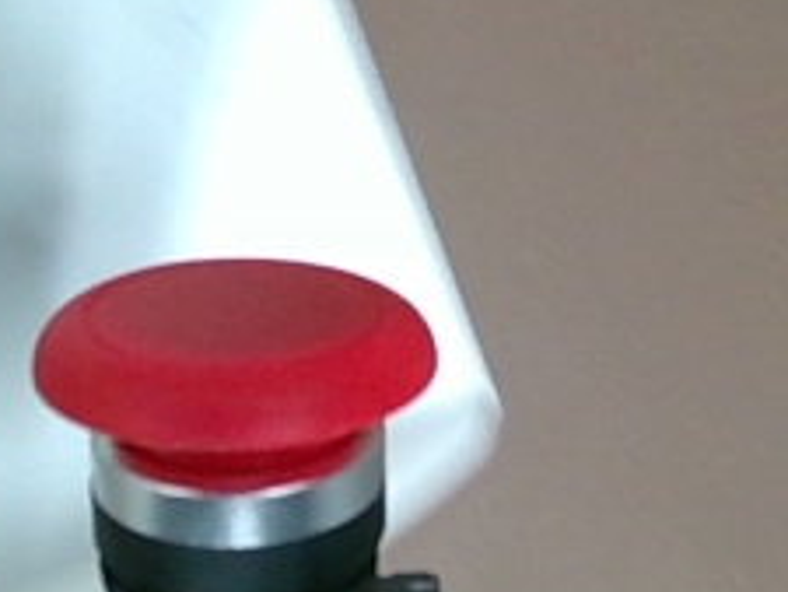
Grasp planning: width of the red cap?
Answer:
~1.5 inches
